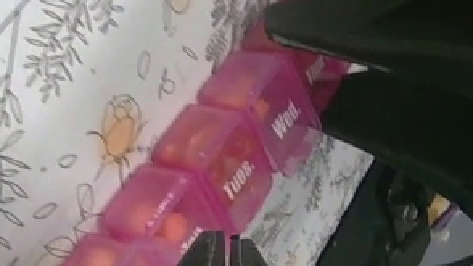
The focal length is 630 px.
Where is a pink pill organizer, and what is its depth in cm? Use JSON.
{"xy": [256, 84], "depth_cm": 21.0}
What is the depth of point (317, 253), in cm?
32.3
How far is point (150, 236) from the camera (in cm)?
18.8
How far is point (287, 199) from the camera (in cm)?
28.6
